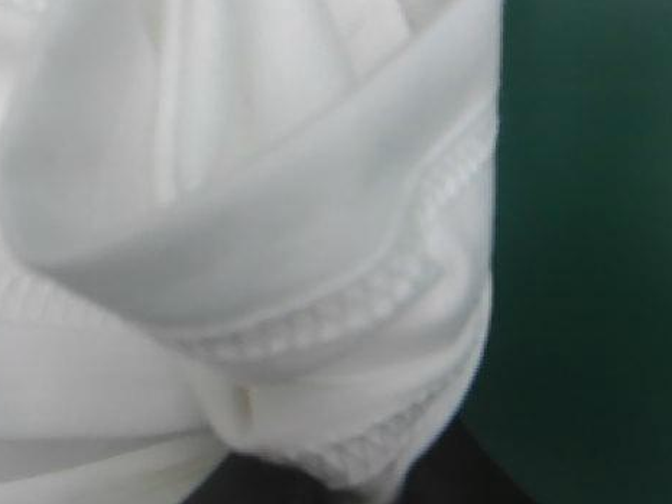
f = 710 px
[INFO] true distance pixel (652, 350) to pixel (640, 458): 0.019 meters
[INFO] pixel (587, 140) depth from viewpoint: 0.106 meters
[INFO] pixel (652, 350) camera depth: 0.114 meters
